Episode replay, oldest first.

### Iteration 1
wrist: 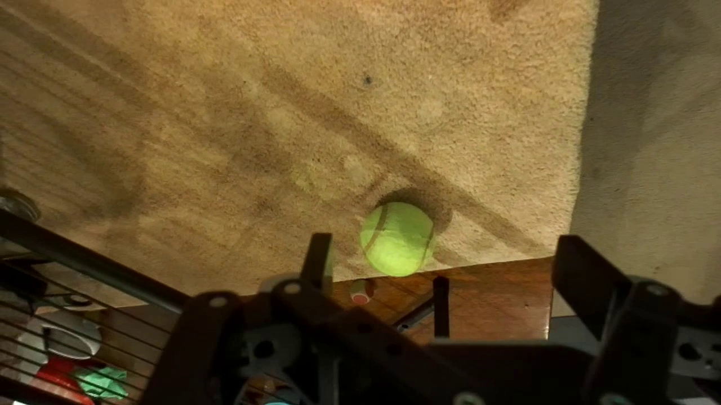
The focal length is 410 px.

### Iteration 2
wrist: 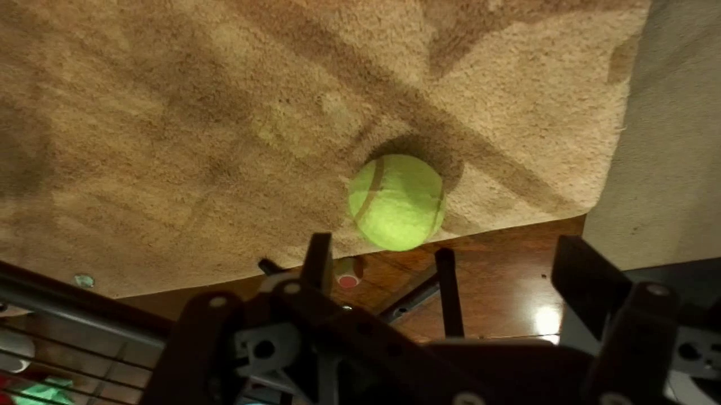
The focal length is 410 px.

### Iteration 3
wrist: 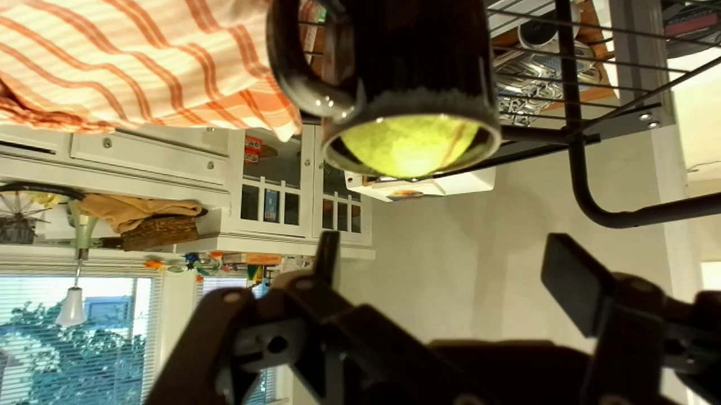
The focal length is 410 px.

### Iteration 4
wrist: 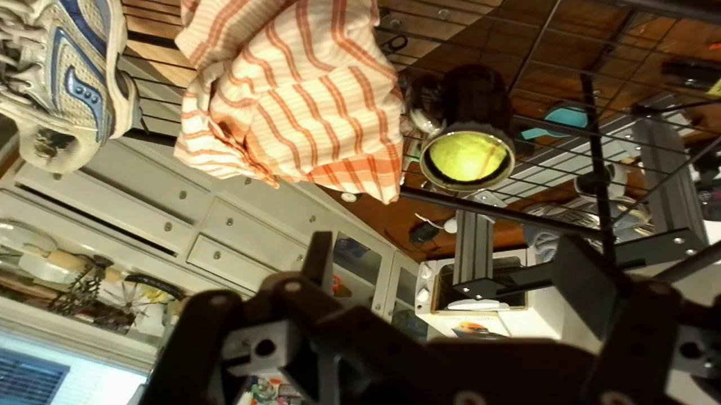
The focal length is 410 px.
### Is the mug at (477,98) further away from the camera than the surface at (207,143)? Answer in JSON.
{"estimate": false}

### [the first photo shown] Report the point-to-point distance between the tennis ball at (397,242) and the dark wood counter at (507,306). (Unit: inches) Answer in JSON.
{"estimate_in": 7.6}

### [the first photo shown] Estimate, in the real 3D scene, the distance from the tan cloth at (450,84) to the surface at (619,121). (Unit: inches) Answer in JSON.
{"estimate_in": 36.5}

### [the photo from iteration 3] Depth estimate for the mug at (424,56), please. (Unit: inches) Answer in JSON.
{"estimate_in": 5.7}

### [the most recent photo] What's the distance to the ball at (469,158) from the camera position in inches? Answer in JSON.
{"estimate_in": 12.7}

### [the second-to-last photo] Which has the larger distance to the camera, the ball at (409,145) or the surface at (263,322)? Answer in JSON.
{"estimate": "ball at (409,145)"}

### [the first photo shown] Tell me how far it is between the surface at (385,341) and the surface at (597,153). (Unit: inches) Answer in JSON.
{"estimate_in": 46.0}

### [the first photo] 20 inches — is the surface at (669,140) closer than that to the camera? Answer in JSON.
{"estimate": false}

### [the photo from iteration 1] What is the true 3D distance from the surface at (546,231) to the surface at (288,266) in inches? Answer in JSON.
{"estimate_in": 10.1}

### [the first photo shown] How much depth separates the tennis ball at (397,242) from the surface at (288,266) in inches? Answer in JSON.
{"estimate_in": 4.7}

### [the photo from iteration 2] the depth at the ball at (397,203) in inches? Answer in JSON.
{"estimate_in": 9.5}

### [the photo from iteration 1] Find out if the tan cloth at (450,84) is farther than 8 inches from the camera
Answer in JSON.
{"estimate": true}

